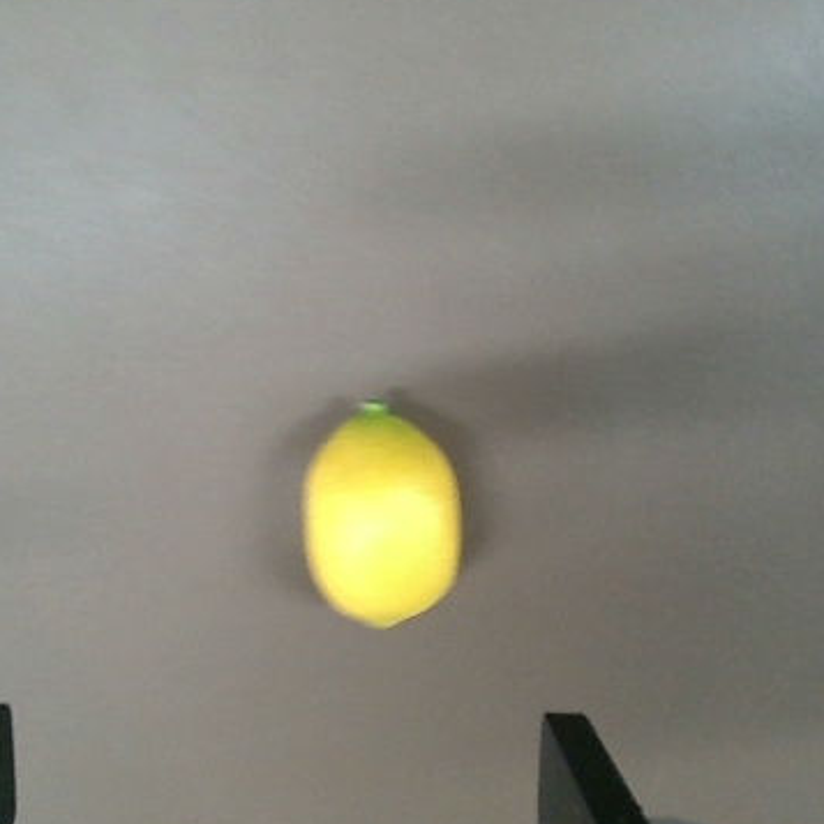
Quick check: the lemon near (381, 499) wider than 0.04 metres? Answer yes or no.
Yes.

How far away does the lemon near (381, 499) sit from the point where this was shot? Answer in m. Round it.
0.35 metres.

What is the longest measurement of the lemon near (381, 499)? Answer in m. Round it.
Maybe 0.09 metres.

